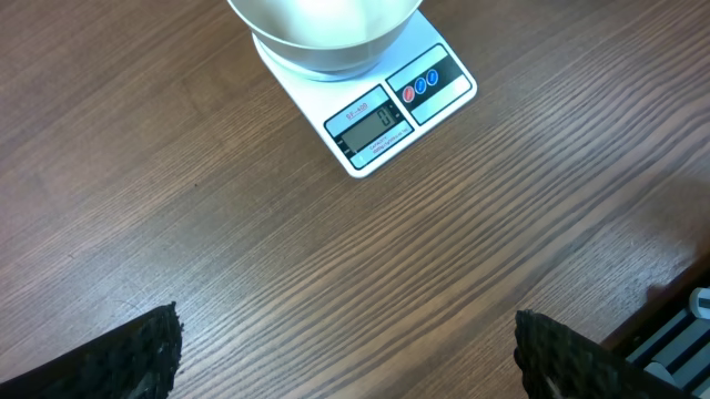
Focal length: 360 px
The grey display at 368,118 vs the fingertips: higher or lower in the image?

higher

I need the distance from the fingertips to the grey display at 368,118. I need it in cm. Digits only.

26.1

